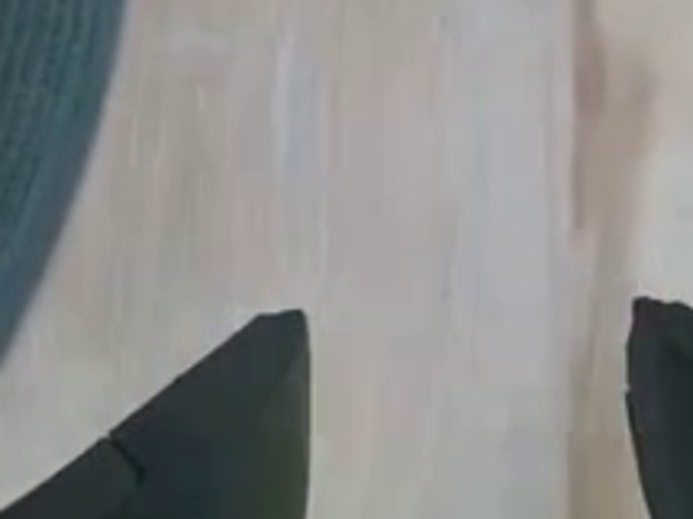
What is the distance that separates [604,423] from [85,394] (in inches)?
4.05

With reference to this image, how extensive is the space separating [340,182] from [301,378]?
0.357ft

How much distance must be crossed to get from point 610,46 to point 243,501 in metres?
0.135

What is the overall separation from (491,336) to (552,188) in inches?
1.12

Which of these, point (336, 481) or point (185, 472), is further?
point (336, 481)

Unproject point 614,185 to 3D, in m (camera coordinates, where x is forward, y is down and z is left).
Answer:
(0.182, -0.013, -0.047)

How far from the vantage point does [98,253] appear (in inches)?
8.61

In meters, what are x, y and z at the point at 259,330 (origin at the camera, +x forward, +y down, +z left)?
(0.100, 0.006, 0.008)

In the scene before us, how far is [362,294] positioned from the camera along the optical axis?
0.644 feet

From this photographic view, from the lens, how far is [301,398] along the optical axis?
9.6 cm

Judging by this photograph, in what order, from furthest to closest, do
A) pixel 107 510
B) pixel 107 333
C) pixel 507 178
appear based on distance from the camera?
pixel 107 333, pixel 507 178, pixel 107 510

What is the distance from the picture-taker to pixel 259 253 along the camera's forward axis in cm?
20.5

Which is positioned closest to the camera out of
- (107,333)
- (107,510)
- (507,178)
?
(107,510)

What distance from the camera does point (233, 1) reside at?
0.707ft

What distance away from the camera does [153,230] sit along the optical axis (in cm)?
21.5

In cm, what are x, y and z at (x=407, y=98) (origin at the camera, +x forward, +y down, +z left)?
(19.8, -3.1, -1.2)

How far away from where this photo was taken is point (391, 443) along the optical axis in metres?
0.191

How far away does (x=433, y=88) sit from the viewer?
0.197 m

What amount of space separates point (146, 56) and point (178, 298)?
53 mm

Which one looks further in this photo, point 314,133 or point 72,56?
point 72,56

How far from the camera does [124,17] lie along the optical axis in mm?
225
